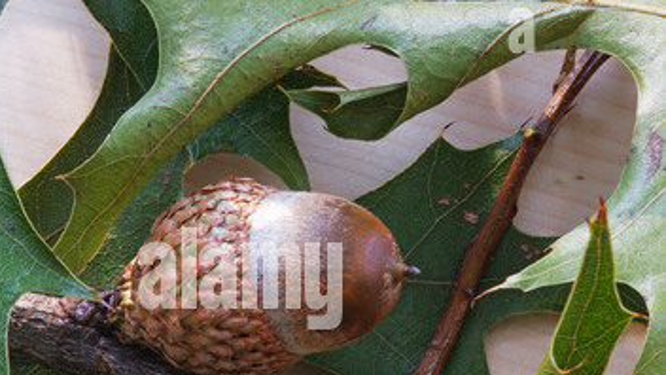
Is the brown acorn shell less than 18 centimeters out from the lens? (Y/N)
Y

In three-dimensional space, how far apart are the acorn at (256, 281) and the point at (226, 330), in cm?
Best guess: 0.5 centimeters.

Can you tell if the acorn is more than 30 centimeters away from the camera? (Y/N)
N

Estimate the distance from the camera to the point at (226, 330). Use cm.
I'd say 12.6 centimeters.

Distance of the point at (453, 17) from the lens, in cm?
Somewhere near 12.7 centimeters.

